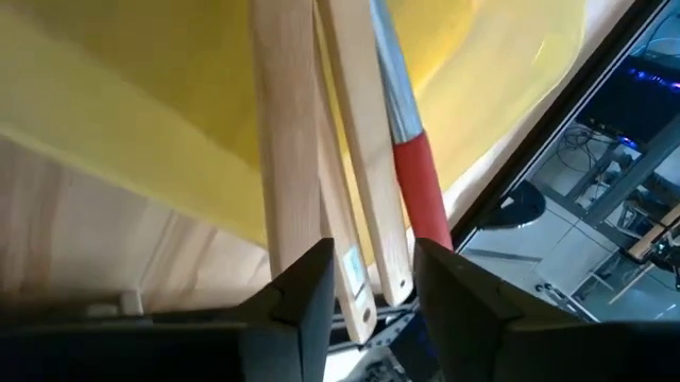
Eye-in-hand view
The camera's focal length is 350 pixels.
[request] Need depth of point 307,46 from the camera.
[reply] 11.9 centimetres
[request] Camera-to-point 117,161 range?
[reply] 15.4 centimetres
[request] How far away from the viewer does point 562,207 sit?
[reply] 250.6 centimetres
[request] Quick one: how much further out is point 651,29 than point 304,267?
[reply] 24.4 centimetres
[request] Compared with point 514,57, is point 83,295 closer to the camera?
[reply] yes
